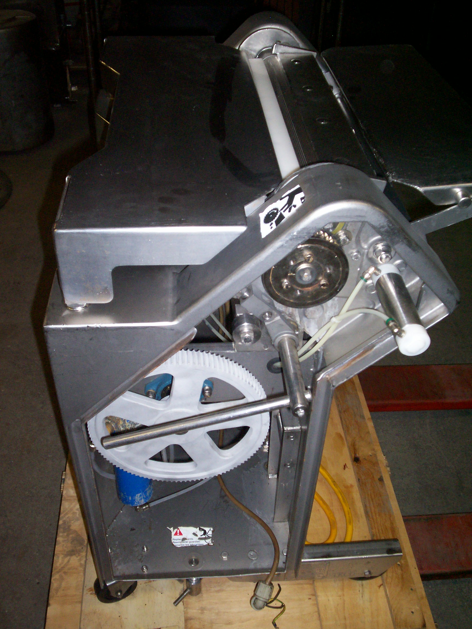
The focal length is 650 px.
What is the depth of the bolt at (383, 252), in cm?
84.0
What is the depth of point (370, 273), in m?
0.84
